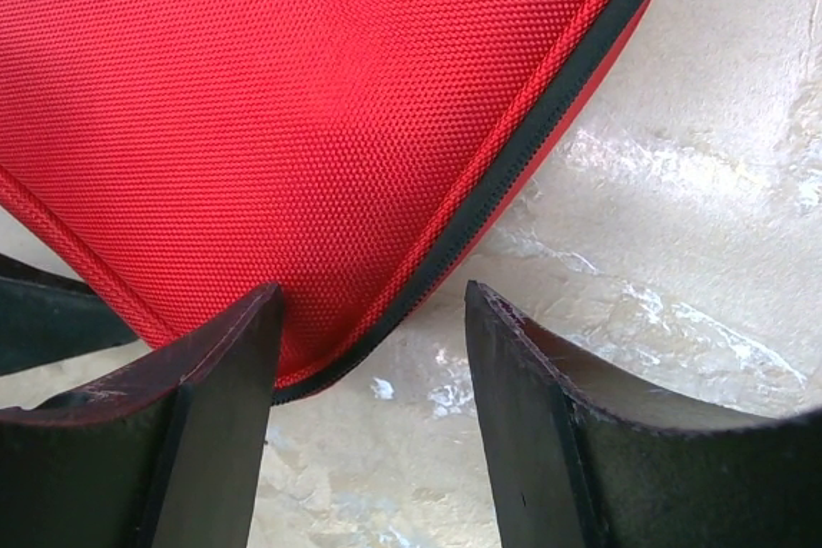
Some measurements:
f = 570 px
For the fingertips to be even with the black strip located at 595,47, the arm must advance 4.0 cm.
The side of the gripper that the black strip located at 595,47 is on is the right.
